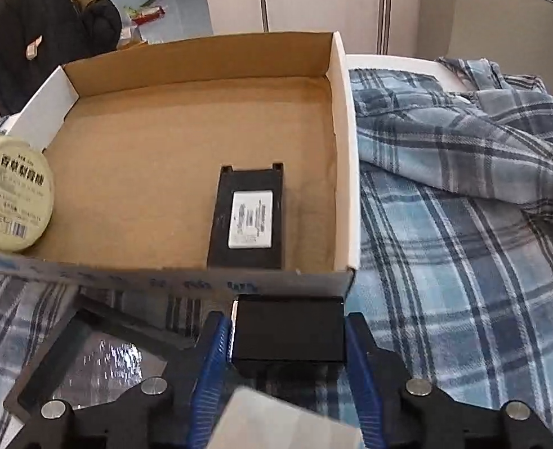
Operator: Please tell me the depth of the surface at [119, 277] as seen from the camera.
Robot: That's 138mm.
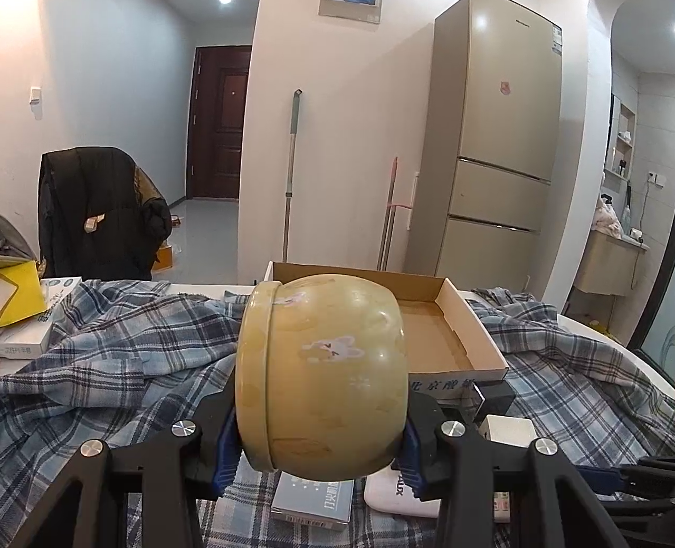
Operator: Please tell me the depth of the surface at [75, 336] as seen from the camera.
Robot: That's 235mm.
